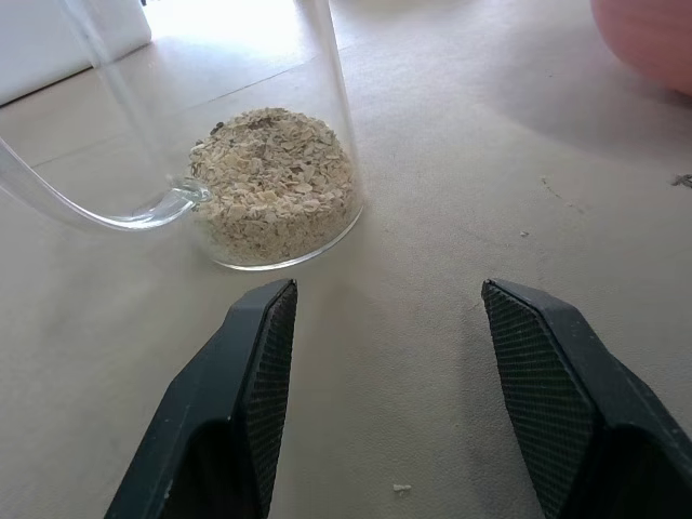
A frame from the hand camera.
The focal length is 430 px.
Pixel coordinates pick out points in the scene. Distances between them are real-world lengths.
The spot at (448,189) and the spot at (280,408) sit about 9.7 centimeters from each other.
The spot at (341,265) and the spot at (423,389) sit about 5.0 centimeters from each other.
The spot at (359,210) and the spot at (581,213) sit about 6.9 centimeters from each other.
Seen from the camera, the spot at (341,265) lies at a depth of 13.5 centimeters.
